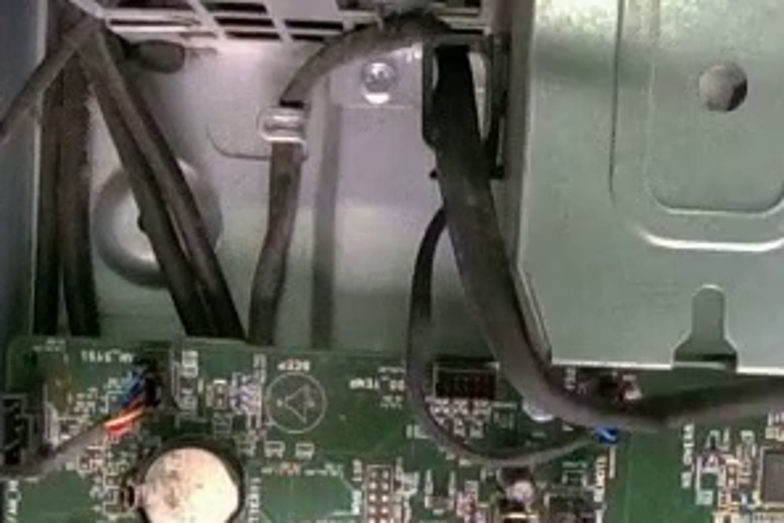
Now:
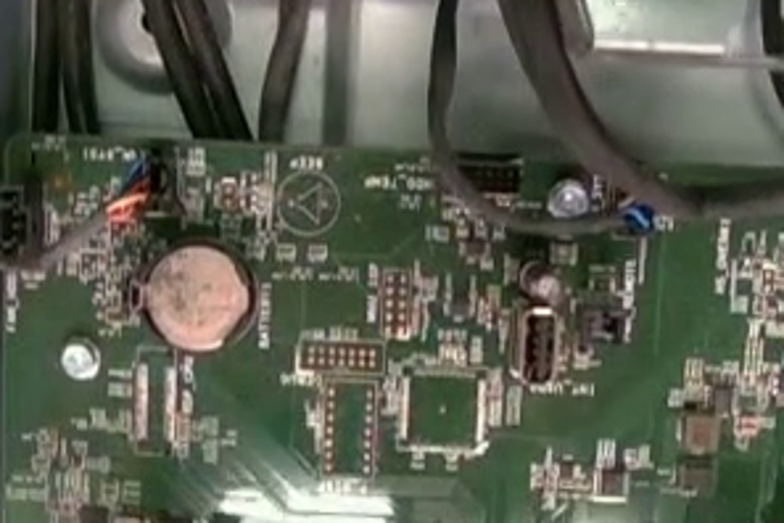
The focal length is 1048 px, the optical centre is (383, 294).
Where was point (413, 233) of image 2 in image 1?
[395, 431]
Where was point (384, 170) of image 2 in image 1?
[367, 372]
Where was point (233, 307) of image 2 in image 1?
[224, 505]
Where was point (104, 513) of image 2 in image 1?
out of view
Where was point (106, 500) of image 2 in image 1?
out of view
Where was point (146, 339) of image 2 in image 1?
out of view
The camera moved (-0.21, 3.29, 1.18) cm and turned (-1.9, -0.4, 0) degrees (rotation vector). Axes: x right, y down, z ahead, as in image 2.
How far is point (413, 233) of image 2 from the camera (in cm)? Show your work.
Same point in image 1: (395, 431)
Lens distortion: small
Without the rotation = (395, 431) rotated by (1.9, 0.4, 0) degrees = (402, 396)
Disparity in y = 396 - 233 = 163 px
Pixels from centre = 396 - 294 = 102 px
Depth = (focal length · move down - pixels from centre · move ahead) / disparity = (1048 · 3.29 - 102 · 1.18) / 163 = (3447.92 - 120.36) / 163 = 3327.56 / 163 = 20.4 cm
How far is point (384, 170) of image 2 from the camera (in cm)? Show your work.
Same point in image 1: (367, 372)
Lens distortion: small
Without the rotation = (367, 372) rotated by (1.9, 0.4, 0) degrees = (374, 337)
Disparity in y = 337 - 170 = 167 px
Pixels from centre = 337 - 294 = 43 px
Depth = (focal length · move down - pixels from centre · move ahead) / disparity = (1048 · 3.29 - 43 · 1.18) / 167 = (3447.92 - 50.74) / 167 = 3397.18 / 167 = 20.3 cm
